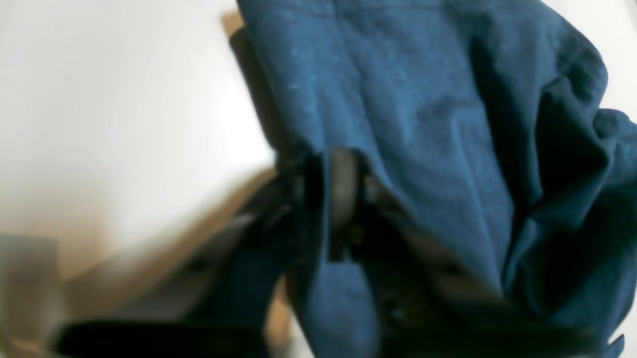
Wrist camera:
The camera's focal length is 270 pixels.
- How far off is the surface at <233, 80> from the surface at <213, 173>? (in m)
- 0.044 metres.
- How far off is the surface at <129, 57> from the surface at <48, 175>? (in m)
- 0.056 metres.
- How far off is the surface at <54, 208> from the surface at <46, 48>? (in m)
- 0.061 metres.
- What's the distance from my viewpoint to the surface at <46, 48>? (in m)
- 0.101 metres.
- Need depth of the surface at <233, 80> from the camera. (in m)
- 0.125 metres.
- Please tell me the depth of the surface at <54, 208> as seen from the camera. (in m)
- 0.102 metres.
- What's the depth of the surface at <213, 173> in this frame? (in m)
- 0.121 metres.
